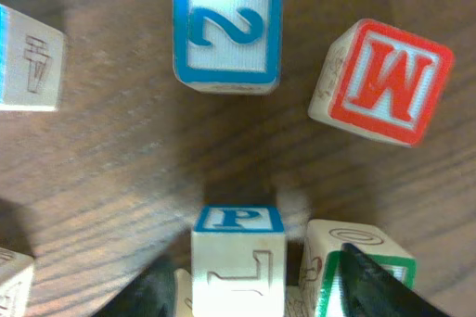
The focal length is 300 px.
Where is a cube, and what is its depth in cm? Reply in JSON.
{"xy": [238, 233], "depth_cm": 9.2}
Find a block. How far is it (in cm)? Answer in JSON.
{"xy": [386, 69], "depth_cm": 8.7}
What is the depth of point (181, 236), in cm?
12.6
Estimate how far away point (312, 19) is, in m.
0.11
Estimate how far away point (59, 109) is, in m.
0.12
